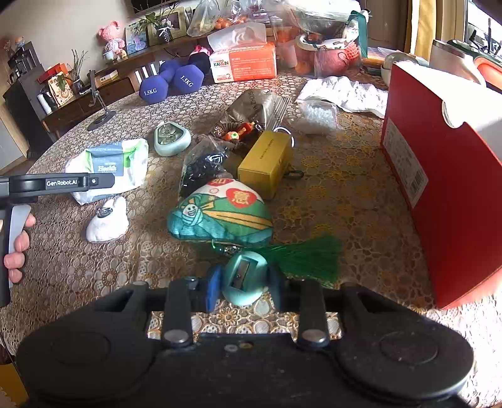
Question: In a horizontally flipped copy of this photo, which side would the green tassel be on compared with the green embroidered pouch, right or left?
Answer: Left

Question: To start with the leftmost of the two items in the image, which should the arm pick up, the green embroidered pouch or the green tassel?
Answer: The green embroidered pouch

